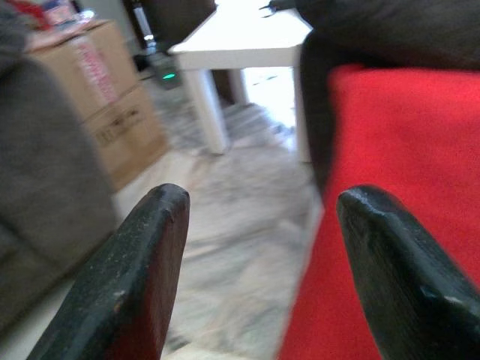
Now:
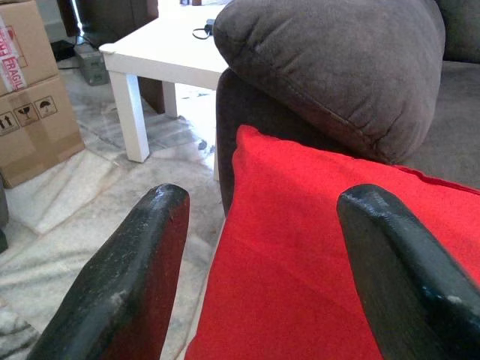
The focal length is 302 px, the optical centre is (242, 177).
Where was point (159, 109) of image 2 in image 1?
[232, 100]
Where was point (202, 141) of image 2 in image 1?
[279, 124]
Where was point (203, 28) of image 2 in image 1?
[268, 6]
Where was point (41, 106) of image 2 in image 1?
[131, 116]
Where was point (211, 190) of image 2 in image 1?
[295, 173]
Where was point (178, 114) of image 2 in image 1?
[251, 101]
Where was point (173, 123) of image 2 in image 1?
[247, 111]
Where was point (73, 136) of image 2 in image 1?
[158, 139]
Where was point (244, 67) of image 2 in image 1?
[332, 26]
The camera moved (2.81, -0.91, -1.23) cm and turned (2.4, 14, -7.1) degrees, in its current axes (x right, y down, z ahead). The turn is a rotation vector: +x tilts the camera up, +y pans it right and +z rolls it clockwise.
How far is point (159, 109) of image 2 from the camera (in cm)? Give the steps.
In image 1: (232, 100)
Lens distortion: small
Corrected for the turn = (232, 100) rotated by (-2.4, -14, 7.1) degrees = (166, 106)
Shift in x = 166 - 159 = 7 px, too small to triangulate
Depth ≈ 112.5 cm
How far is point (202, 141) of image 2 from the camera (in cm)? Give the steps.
In image 1: (279, 124)
Lens distortion: small
Corrected for the turn = (279, 124) rotated by (-2.4, -14, 7.1) degrees = (210, 137)
Shift in x = 210 - 202 = 8 px, too small to triangulate
Depth ≈ 102.8 cm
